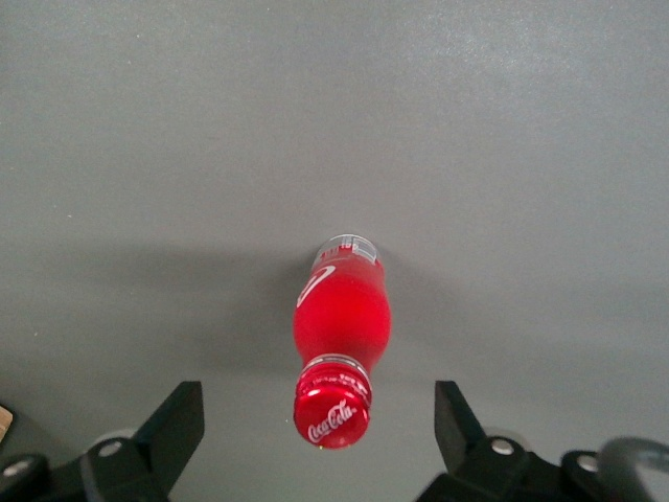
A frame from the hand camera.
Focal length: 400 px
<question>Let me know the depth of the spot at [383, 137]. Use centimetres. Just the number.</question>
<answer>28.9</answer>
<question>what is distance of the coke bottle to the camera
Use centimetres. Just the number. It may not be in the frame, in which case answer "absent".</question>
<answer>16.4</answer>
